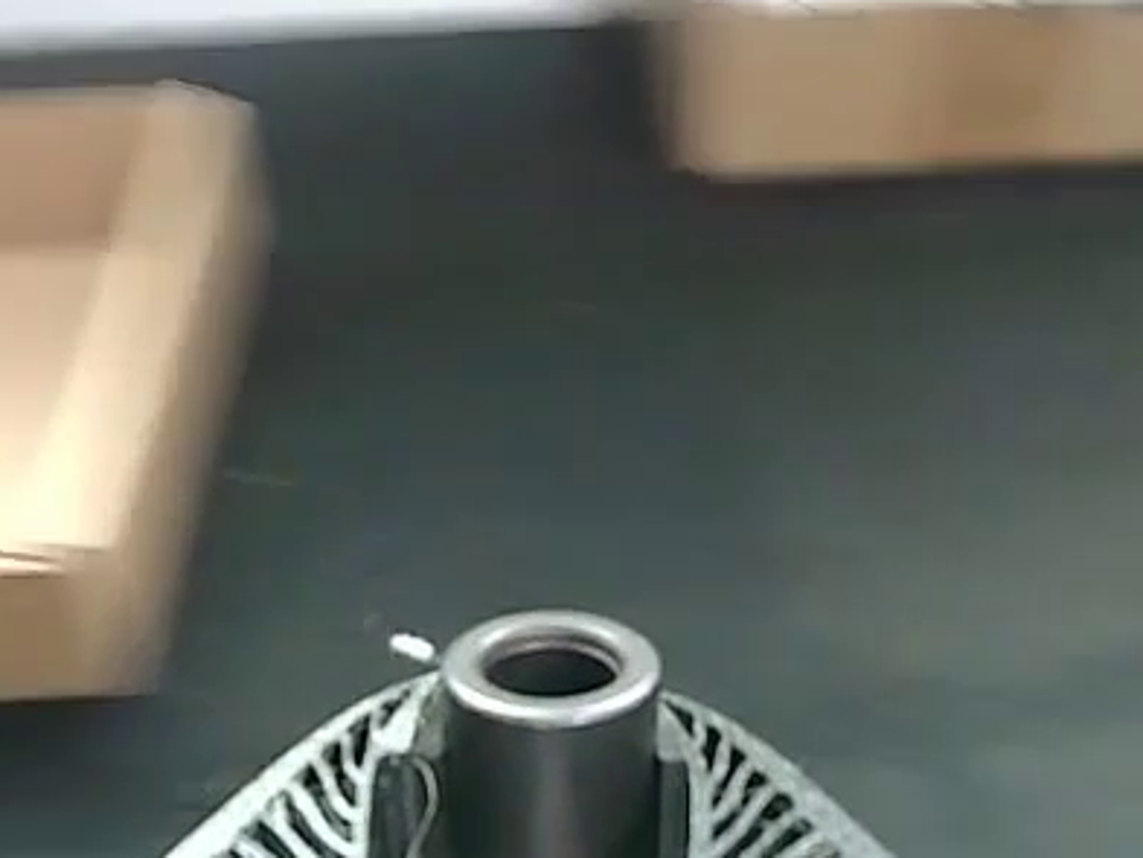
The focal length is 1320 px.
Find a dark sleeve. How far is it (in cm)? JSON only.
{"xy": [548, 856], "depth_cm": 11.9}
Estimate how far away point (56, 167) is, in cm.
35.1
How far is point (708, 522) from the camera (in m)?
0.30
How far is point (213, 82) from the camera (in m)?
0.46
